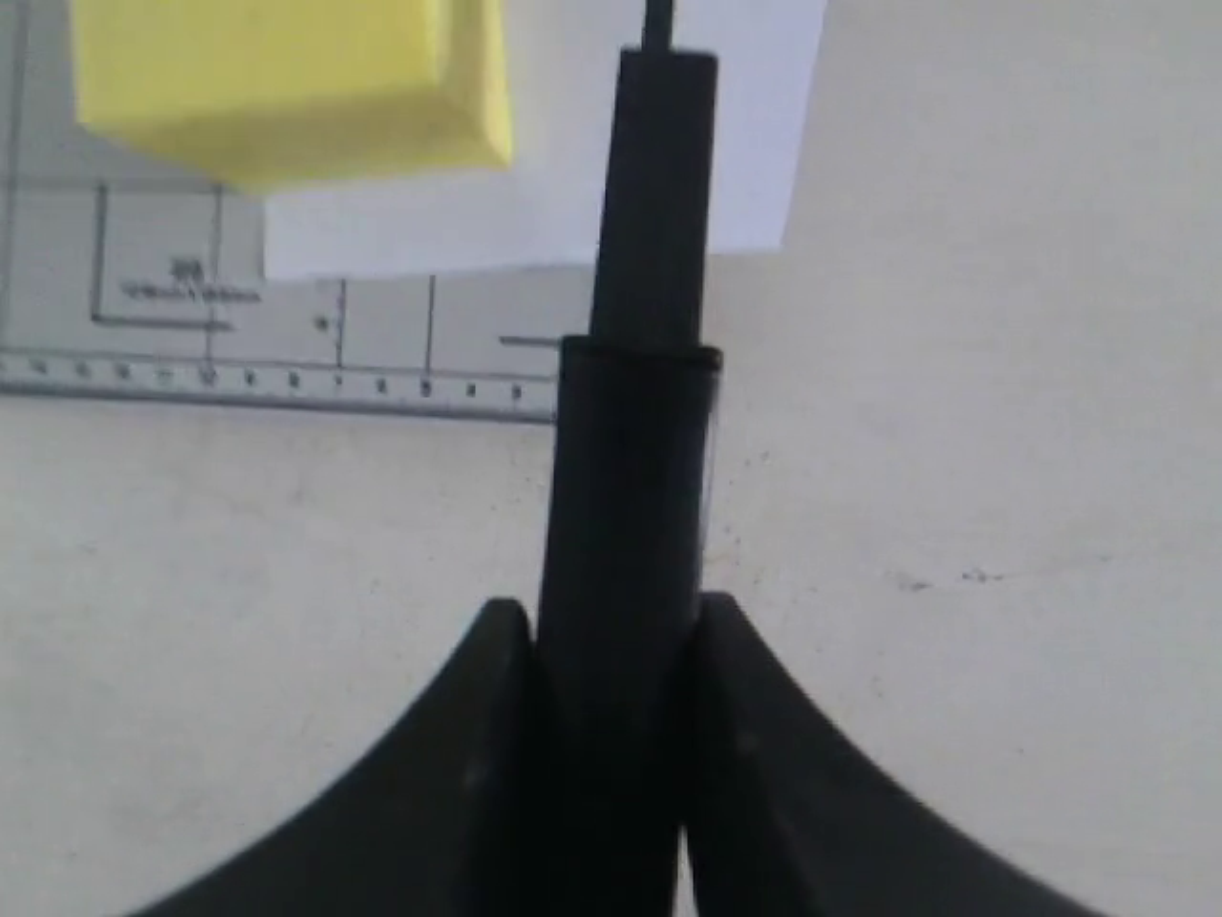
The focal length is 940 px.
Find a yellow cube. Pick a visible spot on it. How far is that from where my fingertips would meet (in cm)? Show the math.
Where the fingertips would meet: pixel (603, 670), depth: about 12.0 cm
Yellow cube: pixel (256, 94), depth: about 15.7 cm
Forward = object depth - fingertip depth = 15.7 - 12.0 = 3.7 cm
Right of the fingertips: about -5.7 cm
Down from the fingertips: about -8.6 cm
Total distance = sqrt(forward^2 + right^2 + down^2) = sqrt(3.7^2 + (-5.7)^2 + (-8.6)^2) = 11.0 cm
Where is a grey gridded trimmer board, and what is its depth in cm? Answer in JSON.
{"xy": [134, 295], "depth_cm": 22.0}
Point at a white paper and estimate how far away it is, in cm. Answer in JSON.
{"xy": [527, 214], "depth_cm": 20.8}
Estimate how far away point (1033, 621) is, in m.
0.228
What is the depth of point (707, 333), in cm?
24.0
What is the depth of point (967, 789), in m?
0.230
